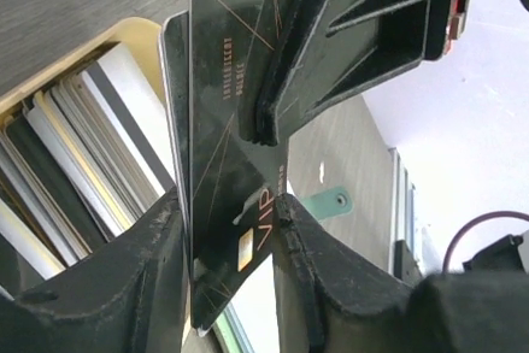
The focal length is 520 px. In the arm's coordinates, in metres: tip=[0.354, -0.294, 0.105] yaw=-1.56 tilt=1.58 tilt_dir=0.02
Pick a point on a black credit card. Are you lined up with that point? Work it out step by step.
Black credit card: at (234, 123)
Going straight down, the gripper lands at: (229, 200)
Error right in the image ≈ -0.022 m
Error up in the image ≈ 0.004 m
Image right, in the arm's axes = (cos(yaw), sin(yaw)) = (cos(-1.56), sin(-1.56)) = (0.011, -1.000)
Image up, in the arm's axes = (-sin(yaw), cos(yaw)) = (1.000, 0.011)
Move = error right · image right + error up · image up = -0.022 · (0.011, -1.000) + 0.004 · (1.000, 0.011) = (0.004, 0.022) m
Goal = tip + move = (0.354, -0.294) + (0.004, 0.022) = (0.358, -0.272) m
Distance to move = √(0.004² + 0.022²) = 0.022 m
Lined up (within 0.02 m)? 0.022 ≥ 0.02, so no
